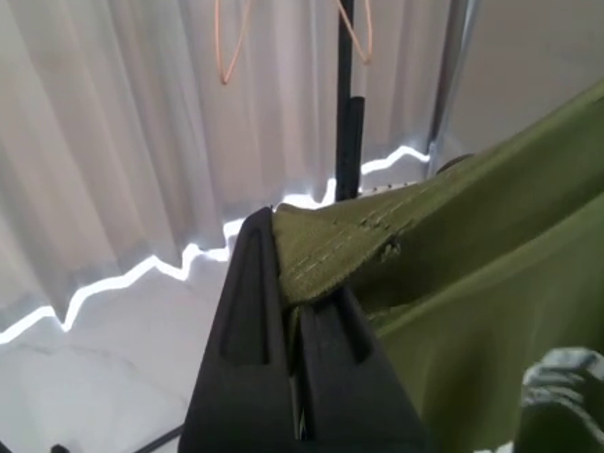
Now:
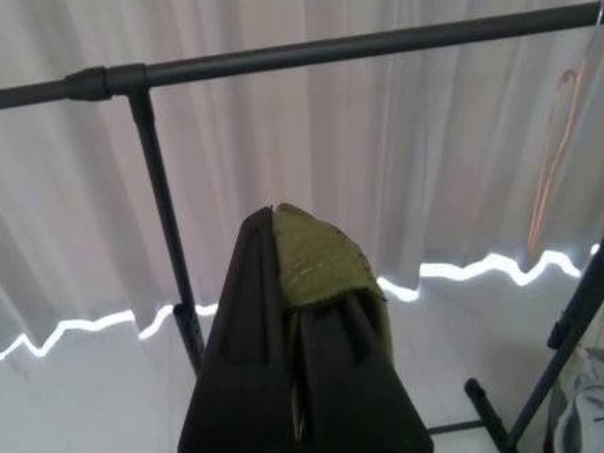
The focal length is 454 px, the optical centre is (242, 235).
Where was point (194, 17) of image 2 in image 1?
out of view
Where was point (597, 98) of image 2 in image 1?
[320, 22]
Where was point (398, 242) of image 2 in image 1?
[192, 202]
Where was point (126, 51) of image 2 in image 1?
out of view
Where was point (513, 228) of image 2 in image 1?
[295, 163]
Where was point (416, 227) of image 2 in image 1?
[203, 181]
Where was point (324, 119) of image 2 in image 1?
[59, 77]
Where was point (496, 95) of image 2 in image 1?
[232, 28]
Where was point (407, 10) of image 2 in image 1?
out of view
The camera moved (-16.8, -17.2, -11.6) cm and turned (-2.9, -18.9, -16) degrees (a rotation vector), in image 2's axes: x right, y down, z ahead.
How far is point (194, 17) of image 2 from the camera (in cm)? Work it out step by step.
Match in image 1: out of view, so can't triangulate
Depth ≈ 103.3 cm
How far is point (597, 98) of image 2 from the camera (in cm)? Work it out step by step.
Match in image 1: (320, 22)
Lens distortion: small
Corrected for the turn = (320, 22) rotated by (2.9, 18.9, 16) degrees = (567, 17)
Parallax in y = 17 - 98 = -81 px
Pixels from centre = 17 - 235 = -218 px
Depth = (focal length · move down - pixels from centre · move ahead) / parallax = (454 · (-17.2) - (-218) · (-11.6)) / (-81) = (-7808.8 - 2528.8) / (-81) = -10337.6 / (-81) = 127.6 cm
